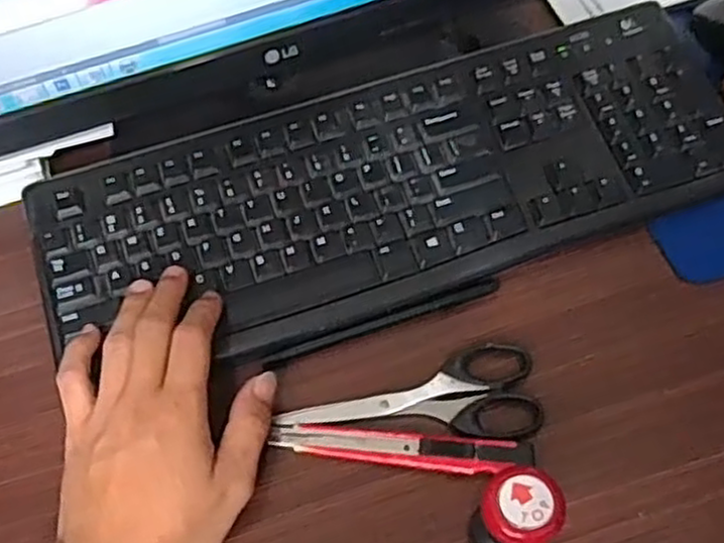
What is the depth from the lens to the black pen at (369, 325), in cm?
43.6
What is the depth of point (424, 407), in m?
0.408
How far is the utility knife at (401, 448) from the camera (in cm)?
39.9
